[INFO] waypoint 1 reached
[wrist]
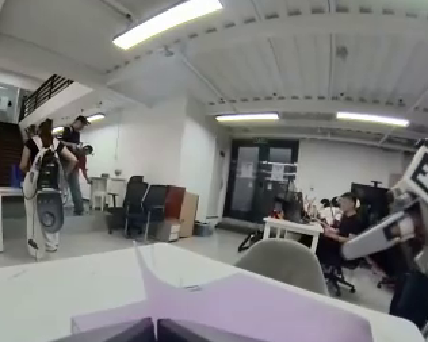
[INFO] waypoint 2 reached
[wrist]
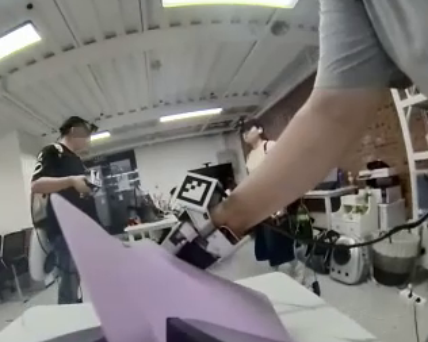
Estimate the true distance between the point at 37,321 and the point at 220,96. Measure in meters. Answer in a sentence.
In the real scene, the point at 37,321 and the point at 220,96 are separated by 4.56 meters, point to point.
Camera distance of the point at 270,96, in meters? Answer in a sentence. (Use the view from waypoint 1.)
The point at 270,96 is at a depth of 4.03 meters.
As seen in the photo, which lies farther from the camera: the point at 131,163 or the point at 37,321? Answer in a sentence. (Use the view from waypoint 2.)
Checking the point at 131,163 against the point at 37,321, the farther from the camera turns out to be the point at 131,163.
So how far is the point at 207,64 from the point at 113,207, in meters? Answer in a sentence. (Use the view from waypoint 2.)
The vector from the point at 207,64 to the point at 113,207 has a length of 3.77 meters.
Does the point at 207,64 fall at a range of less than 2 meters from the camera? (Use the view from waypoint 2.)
no
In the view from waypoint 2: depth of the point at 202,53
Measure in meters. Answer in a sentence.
Seen from the camera, the point at 202,53 lies at a depth of 2.83 meters.
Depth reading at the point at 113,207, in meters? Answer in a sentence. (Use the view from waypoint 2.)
Relative to the camera, the point at 113,207 sits at a depth of 4.57 meters.
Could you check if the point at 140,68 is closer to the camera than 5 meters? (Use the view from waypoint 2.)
yes
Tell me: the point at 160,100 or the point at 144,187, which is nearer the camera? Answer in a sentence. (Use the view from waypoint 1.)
From the camera's viewpoint, the closer of the point at 160,100 and the point at 144,187 is the point at 144,187.
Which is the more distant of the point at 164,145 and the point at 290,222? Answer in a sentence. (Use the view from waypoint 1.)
For the point at 164,145 versus the point at 290,222, the deeper object is the point at 164,145.
